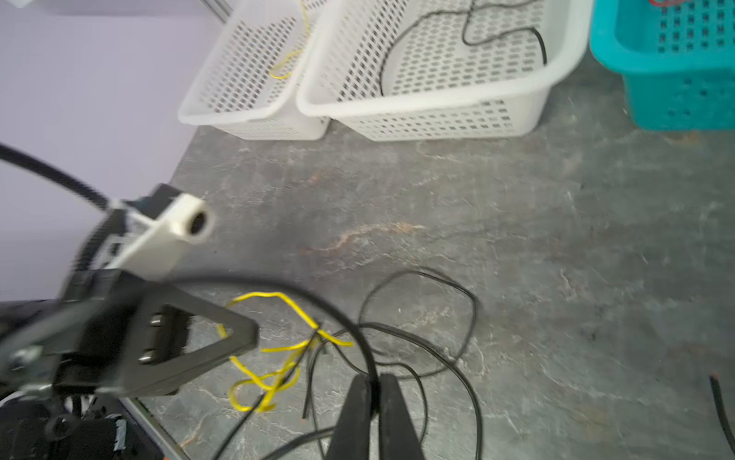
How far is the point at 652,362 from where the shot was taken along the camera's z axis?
0.666ft

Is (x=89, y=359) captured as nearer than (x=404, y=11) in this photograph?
Yes

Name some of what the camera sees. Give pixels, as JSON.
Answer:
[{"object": "black cable", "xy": [364, 346]}]

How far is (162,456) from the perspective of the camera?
39.2cm

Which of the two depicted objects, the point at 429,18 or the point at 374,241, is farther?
the point at 429,18

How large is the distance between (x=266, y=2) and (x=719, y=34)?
629 millimetres

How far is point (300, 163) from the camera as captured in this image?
0.461 metres

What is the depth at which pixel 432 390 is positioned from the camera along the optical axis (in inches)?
10.38

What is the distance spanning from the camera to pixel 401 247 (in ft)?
1.067

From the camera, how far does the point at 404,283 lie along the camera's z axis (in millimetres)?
309

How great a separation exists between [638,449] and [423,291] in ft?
0.556

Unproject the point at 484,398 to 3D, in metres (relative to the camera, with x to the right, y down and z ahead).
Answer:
(0.091, 0.121, 0.243)

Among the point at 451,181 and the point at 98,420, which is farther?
the point at 98,420

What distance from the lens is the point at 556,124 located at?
0.287 m

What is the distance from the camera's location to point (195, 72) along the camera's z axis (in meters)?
0.730

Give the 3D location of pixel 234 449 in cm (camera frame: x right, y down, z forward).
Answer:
(-14.2, 21.8, 34.3)

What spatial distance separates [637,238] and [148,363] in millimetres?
350

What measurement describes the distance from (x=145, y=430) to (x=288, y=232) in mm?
304
